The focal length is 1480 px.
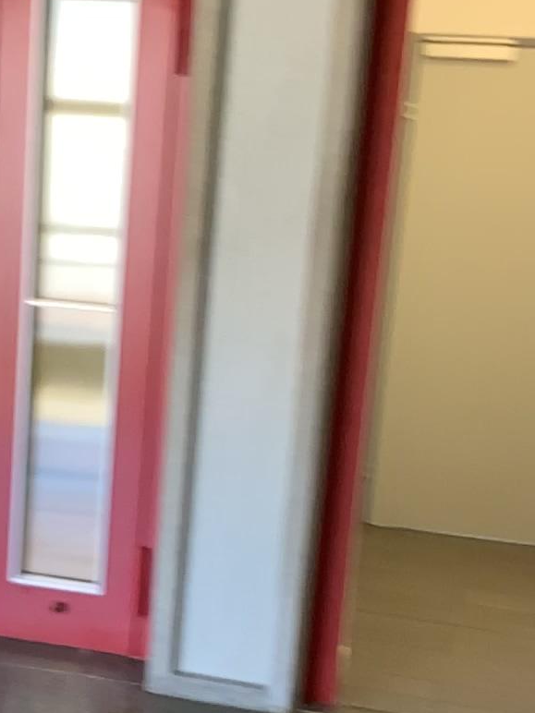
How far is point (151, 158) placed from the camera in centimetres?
433

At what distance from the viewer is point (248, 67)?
400 centimetres

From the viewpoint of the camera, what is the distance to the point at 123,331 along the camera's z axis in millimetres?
4401

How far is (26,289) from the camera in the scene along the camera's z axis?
14.6 feet

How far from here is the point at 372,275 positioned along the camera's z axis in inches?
163

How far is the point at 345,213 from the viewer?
4.01 meters

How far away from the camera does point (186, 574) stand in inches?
166
